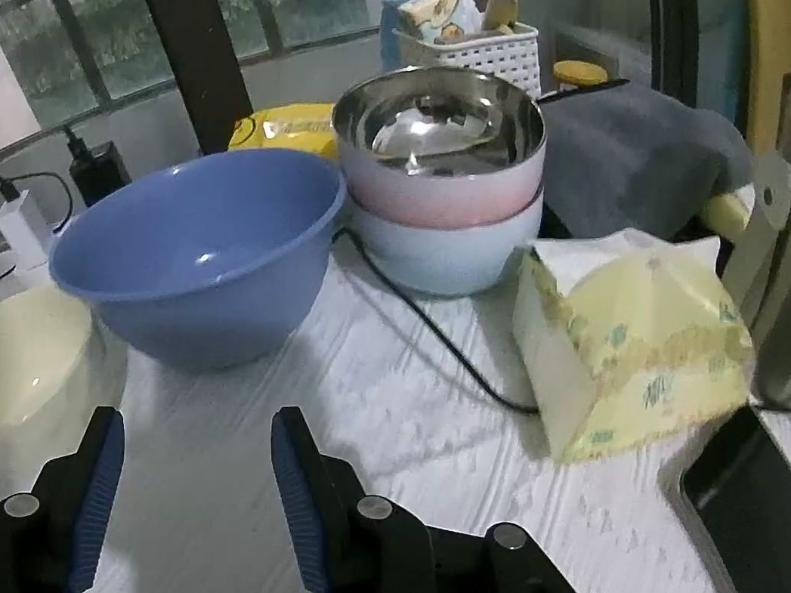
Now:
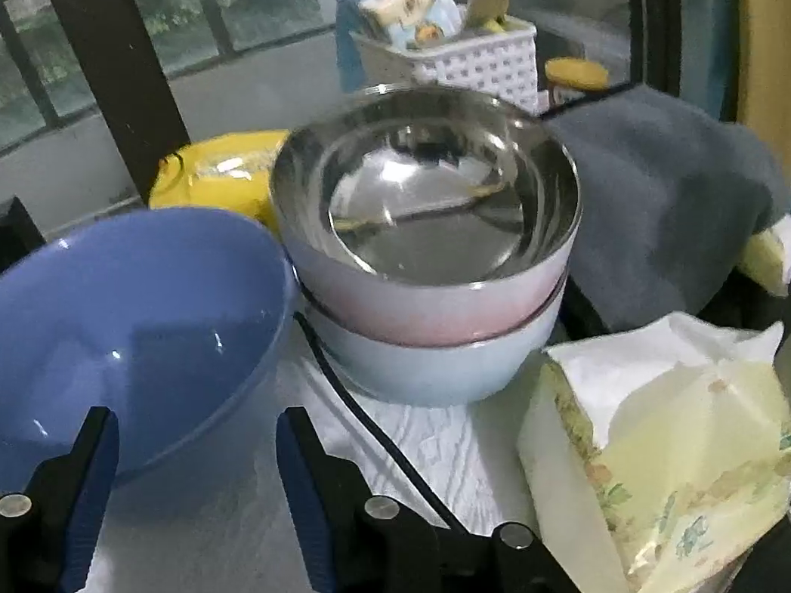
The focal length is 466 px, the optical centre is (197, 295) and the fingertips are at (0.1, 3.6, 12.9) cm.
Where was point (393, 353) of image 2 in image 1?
[417, 236]
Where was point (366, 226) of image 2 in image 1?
[397, 158]
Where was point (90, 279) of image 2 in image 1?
[182, 199]
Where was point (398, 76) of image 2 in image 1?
[426, 63]
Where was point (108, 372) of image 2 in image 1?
[193, 271]
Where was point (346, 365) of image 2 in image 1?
[383, 258]
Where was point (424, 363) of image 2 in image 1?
[439, 246]
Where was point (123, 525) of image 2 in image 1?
[186, 376]
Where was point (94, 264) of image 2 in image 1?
[187, 188]
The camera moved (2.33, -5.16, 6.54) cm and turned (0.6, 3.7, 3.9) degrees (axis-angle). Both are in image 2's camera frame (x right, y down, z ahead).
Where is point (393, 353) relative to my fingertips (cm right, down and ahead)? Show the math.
In image 1: (417, 236)
Lens distortion: too large to triangulate
Depth by eye ≈ 14.1 cm
Right of the camera ≈ 6.3 cm
Down from the camera ≈ 1.9 cm
Offset = (right, down, depth) - fingertips = (6.3, 1.9, 14.1) - (0.1, 3.6, 12.9) = (6.2, -1.7, 1.2) cm
Would the fingertips close on that exact spot? no
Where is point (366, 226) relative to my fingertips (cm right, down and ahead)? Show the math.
In image 1: (397, 158)
Lens distortion: too large to triangulate
Depth by eye ≈ 17.2 cm
Right of the camera ≈ 6.6 cm
Down from the camera ≈ -2.7 cm
Offset = (right, down, depth) - fingertips = (6.6, -2.7, 17.2) - (0.1, 3.6, 12.9) = (6.5, -6.3, 4.3) cm
Would the fingertips close on that exact spot? no
